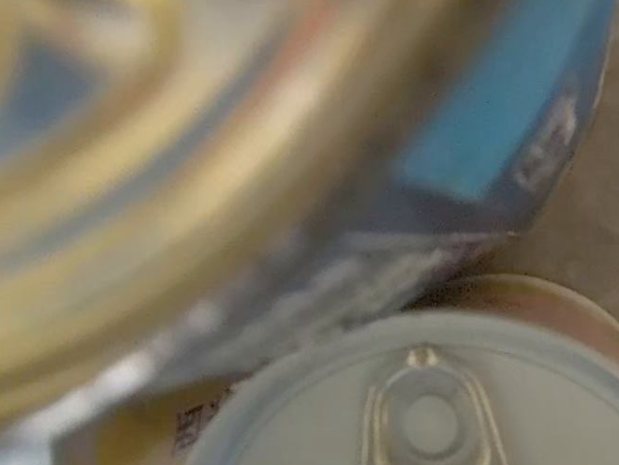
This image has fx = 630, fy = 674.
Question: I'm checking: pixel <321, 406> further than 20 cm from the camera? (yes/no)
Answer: No

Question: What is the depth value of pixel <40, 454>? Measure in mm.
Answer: About 94 mm

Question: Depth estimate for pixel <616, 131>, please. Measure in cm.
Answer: About 12.3 cm

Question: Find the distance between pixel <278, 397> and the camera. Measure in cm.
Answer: About 8.2 cm

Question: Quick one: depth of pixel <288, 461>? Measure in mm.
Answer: About 82 mm

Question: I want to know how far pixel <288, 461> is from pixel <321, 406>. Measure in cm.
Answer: About 0.8 cm

